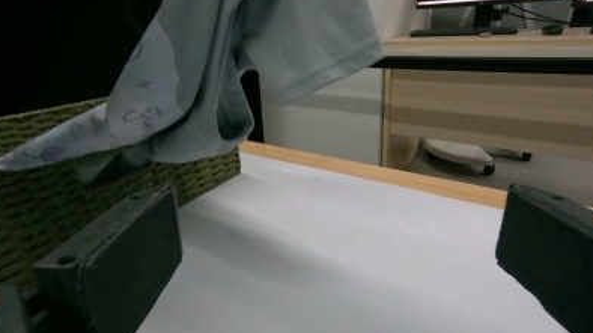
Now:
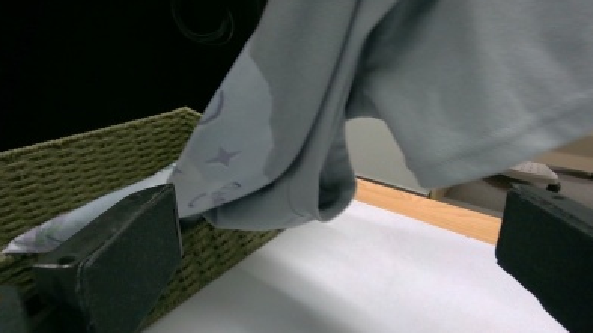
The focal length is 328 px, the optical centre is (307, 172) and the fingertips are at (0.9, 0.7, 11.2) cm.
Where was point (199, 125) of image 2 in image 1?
[128, 63]
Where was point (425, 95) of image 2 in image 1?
[275, 50]
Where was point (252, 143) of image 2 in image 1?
[163, 77]
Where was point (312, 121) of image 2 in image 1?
[204, 66]
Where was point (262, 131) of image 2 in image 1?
[170, 70]
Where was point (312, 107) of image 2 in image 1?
[202, 56]
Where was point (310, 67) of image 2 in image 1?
[197, 29]
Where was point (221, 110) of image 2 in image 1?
[141, 53]
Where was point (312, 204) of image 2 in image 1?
[214, 128]
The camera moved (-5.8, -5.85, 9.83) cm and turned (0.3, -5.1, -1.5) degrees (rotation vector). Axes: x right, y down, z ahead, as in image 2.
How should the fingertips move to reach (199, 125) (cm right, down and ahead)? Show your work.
Same point in image 1: (128, 63)
Lens distortion: small
With the camera's turn undone = (128, 63) rotated by (-0.3, 5.1, 1.5) degrees = (167, 65)
Shift in y = 65 - 125 = -60 px
Pixels from centre = 65 - 172 = -107 px
Depth = (focal length * move down - pixels from centre * move ahead) / shift = (328 * (-5.85) - (-107) * 9.83) / (-60) = (-1918.8 - (-1051.81)) / (-60) = -866.99 / (-60) = 14.4 cm
Right of the camera = (x - centre x) * depth / focal length = (199 - 307) * 14.4 / 328 = -4.7 cm
Down from the camera = (y - centre y) * depth / focal length = (125 - 172) * 14.4 / 328 = -2.1 cm
From the fingertips = (right, down, depth) - fingertips = (-4.7, -2.1, 14.4) - (0.9, 0.7, 11.2) = (-5.6, -2.8, 3.2) cm
Would the fingertips close on that exact spot? no
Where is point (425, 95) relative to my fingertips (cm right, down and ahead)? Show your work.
Same point in image 1: (275, 50)
Lens distortion: small
With the camera's turn undone = (275, 50) rotated by (-0.3, 5.1, 1.5) degrees = (307, 52)
Shift in x = 307 - 425 = -118 px
Pixels from centre = 307 - 307 = 0 px
Depth = (focal length * move right - pixels from centre * move ahead) / shift = (328 * (-5.8) - 0 * 9.83) / (-118) = (-1902.4 - 0) / (-118) = -1902.4 / (-118) = 16.1 cm
Right of the camera = (x - centre x) * depth / focal length = (425 - 307) * 16.1 / 328 = 5.8 cm
Down from the camera = (y - centre y) * depth / focal length = (95 - 172) * 16.1 / 328 = -3.8 cm
From the fingertips = (right, down, depth) - fingertips = (5.8, -3.8, 16.1) - (0.9, 0.7, 11.2) = (4.9, -4.5, 4.9) cm
Would the fingertips close on that exact spot? no
